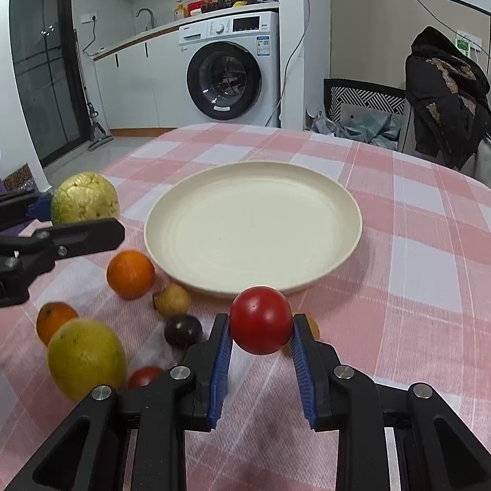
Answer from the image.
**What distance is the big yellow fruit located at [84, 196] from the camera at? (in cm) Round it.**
~12 centimetres

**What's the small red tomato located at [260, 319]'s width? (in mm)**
~26 millimetres

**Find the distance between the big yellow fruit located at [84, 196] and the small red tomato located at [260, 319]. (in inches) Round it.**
~5 inches

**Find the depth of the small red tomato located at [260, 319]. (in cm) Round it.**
~10 centimetres

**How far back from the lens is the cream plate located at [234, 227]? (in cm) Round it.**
~25 centimetres

